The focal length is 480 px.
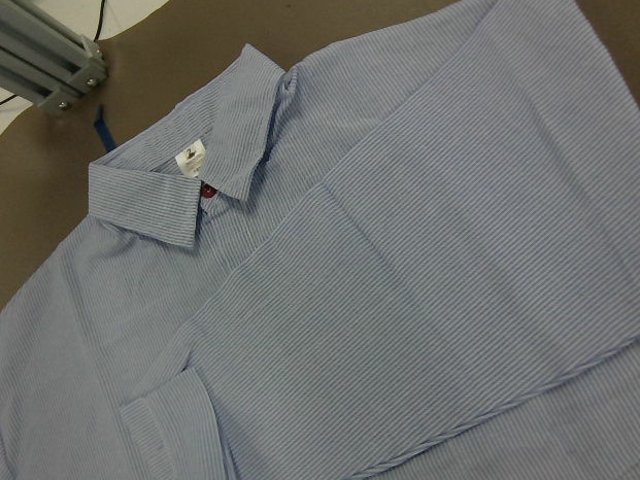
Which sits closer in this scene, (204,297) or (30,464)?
(204,297)

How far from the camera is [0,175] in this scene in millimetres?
438

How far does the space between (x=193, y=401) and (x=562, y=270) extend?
0.26 metres

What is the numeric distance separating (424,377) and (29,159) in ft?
1.27

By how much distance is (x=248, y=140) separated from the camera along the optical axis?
1.147 feet

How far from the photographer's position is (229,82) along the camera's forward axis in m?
0.37

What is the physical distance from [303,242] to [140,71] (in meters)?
0.21

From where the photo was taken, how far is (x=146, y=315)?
1.197 ft

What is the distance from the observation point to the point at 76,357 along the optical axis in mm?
379

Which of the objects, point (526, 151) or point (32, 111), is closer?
point (526, 151)

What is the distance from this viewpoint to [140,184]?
378 mm

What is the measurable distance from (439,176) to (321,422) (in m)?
0.18

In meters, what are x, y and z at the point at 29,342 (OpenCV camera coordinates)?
(-0.242, 0.085, 0.397)

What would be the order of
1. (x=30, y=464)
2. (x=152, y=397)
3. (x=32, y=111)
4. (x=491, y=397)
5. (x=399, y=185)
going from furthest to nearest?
(x=32, y=111), (x=30, y=464), (x=152, y=397), (x=399, y=185), (x=491, y=397)

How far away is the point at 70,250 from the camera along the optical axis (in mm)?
398

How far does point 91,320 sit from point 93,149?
0.14 meters

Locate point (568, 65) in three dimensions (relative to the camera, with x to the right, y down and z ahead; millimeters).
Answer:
(149, -105, 285)

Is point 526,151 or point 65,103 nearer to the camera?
point 526,151

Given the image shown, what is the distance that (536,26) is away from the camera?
29.5 cm

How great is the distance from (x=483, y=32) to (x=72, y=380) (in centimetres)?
39.6

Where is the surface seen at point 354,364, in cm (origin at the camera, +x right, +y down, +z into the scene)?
(2.2, 8.0, 30.5)

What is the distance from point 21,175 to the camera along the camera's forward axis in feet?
1.41

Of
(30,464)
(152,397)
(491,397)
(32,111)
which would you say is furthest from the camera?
(32,111)
